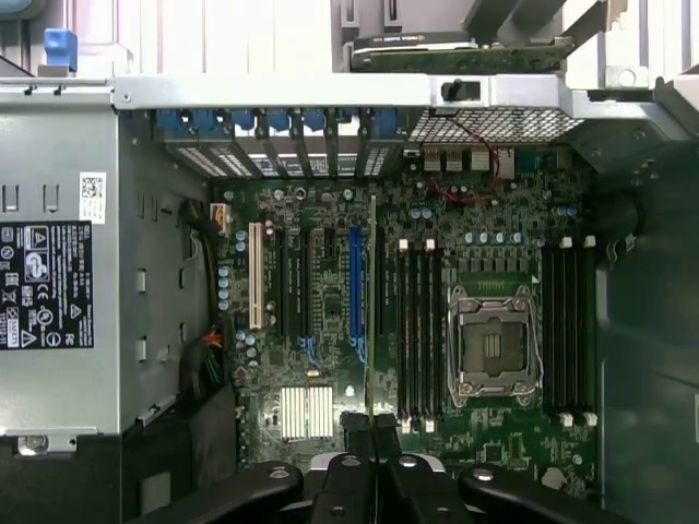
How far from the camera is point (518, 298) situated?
36.2 cm

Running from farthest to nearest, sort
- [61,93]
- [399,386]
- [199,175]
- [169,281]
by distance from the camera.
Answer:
[399,386] → [199,175] → [169,281] → [61,93]

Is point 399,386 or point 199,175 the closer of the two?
point 199,175

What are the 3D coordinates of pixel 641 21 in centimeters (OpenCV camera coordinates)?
(27.0, -22.7, 39.2)

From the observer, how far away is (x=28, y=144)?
0.699 feet

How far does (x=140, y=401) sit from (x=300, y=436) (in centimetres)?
15.5

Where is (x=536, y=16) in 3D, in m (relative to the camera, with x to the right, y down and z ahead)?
(0.166, -0.221, 0.375)

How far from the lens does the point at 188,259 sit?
31.6 cm

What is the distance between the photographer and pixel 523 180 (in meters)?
0.37

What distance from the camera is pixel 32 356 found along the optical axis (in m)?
0.21

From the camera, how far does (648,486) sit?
308mm

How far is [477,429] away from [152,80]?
34.7 cm

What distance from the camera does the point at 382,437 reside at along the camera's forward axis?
13.0 cm

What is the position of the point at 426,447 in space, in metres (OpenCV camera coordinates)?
(0.066, 0.153, 0.364)

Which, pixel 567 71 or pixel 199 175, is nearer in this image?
pixel 199 175

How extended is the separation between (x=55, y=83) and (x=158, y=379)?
0.561 feet

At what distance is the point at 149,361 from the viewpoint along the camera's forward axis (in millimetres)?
250

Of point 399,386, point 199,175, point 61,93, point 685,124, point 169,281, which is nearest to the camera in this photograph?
point 61,93

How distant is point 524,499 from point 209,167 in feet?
0.98

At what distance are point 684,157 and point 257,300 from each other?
30.9cm

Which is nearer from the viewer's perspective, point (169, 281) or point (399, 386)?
point (169, 281)

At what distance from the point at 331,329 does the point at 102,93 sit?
232 mm

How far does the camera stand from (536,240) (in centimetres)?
36.5
